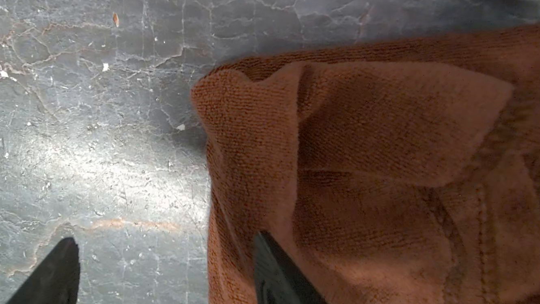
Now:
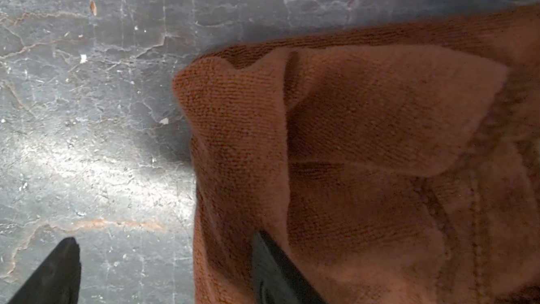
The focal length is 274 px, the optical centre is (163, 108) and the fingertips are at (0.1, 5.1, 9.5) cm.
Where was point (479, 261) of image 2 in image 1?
[486, 269]
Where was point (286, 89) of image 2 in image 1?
[299, 102]
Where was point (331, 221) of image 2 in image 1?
[341, 226]
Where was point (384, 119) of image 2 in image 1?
[393, 132]
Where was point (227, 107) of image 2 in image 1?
[242, 117]
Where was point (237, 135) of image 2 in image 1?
[251, 144]
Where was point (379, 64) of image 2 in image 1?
[388, 80]
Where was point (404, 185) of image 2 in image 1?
[412, 194]
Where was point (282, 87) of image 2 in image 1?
[295, 101]
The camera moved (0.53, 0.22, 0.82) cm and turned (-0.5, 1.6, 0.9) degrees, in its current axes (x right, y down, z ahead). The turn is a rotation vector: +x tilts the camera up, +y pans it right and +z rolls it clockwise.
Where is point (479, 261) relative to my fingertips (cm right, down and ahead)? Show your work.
Match in image 1: (486, 269)
Lens distortion: small
Corrected for the turn = (486, 269) rotated by (0.5, -1.6, -0.9) degrees = (469, 256)
Parallax in x = 469 - 479 = -10 px
Pixels from centre = 469 - 163 = 306 px
Depth = (focal length * move right - pixels from centre * move ahead) / parallax = (274 * 0.53 - 306 * 0.82) / (-10) = (145.22 - 250.92) / (-10) = -105.7 / (-10) = 10.6 cm
Right of the camera ~ 12.3 cm
Down from the camera ~ 5.6 cm
From the fingertips = (right, down, depth) - fingertips = (12.3, 5.6, 10.6) - (0.1, 5.1, 9.5) = (12.2, 0.5, 1.1) cm
Would the fingertips close on that exact spot? no
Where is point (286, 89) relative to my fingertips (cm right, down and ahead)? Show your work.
Match in image 1: (299, 102)
Lens distortion: small
Corrected for the turn = (299, 102) rotated by (0.5, -1.6, -0.9) degrees = (289, 98)
Parallax in y = 98 - 89 = 9 px, too small to triangulate
Depth by eye ~ 10.7 cm
Right of the camera = (x - centre x) * depth / focal length = (286 - 163) * 10.7 / 274 = 4.8 cm
Down from the camera = (y - centre y) * depth / focal length = (89 - 108) * 10.7 / 274 = -0.7 cm
From the fingertips = (right, down, depth) - fingertips = (4.8, -0.7, 10.7) - (0.1, 5.1, 9.5) = (4.7, -5.8, 1.2) cm
Would the fingertips close on that exact spot? no
